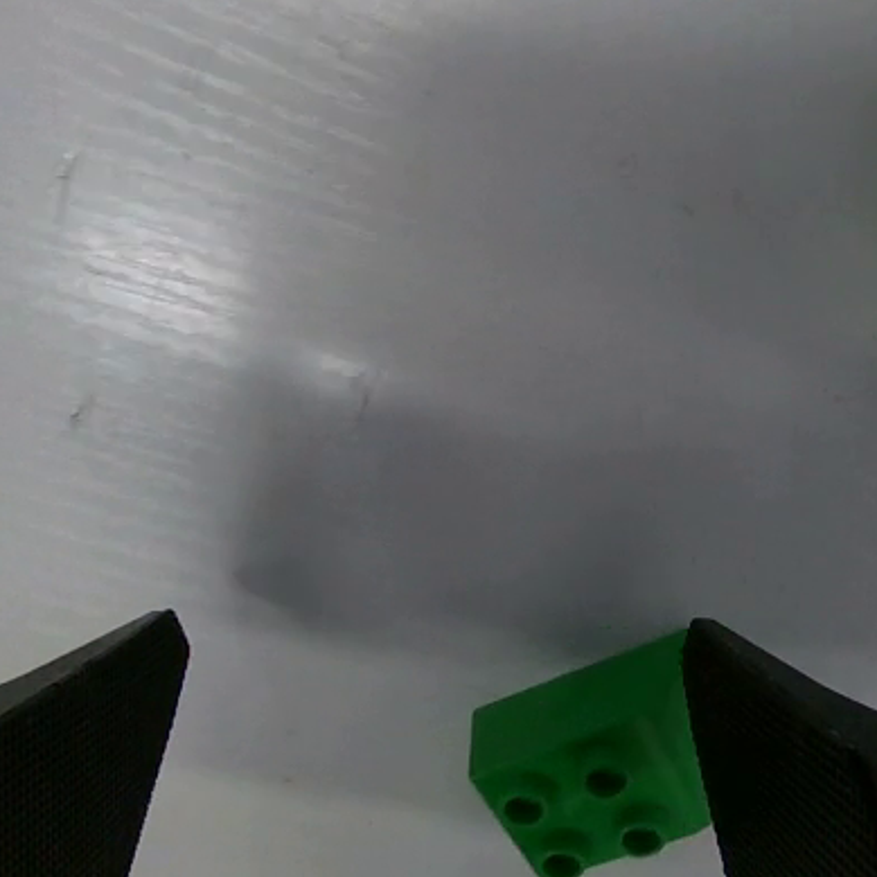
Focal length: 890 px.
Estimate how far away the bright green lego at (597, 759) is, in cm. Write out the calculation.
Physical size ≈ 3.5 cm
Edge pixels: (566, 676), (633, 855)
Size in pixels = √((633 − 566)² + (855 − 676)²) = 191 px
Depth = focal length × physical size / size in pixels = 890 × 3.5 / 191 = 16.3 cm
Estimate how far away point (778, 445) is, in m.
0.145
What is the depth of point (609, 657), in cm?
16.8
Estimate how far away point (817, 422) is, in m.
0.143
